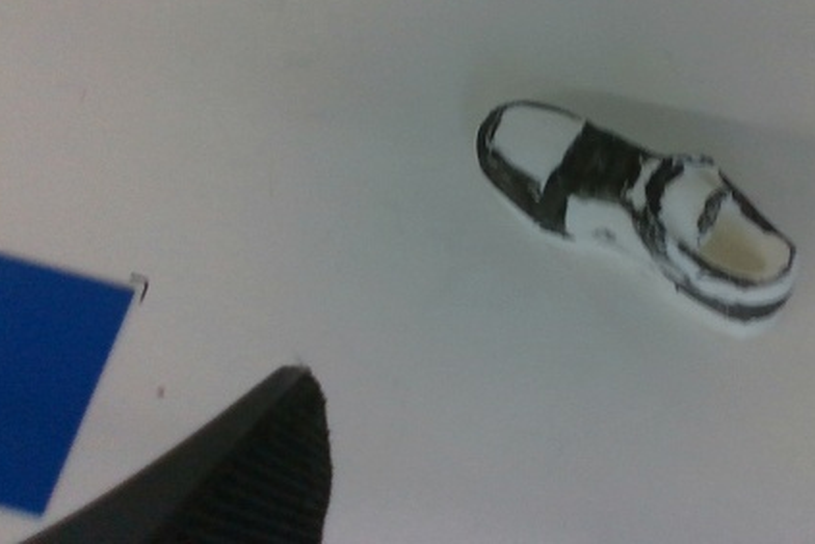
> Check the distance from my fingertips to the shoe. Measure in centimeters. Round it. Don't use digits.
Twenty-seven centimetres.
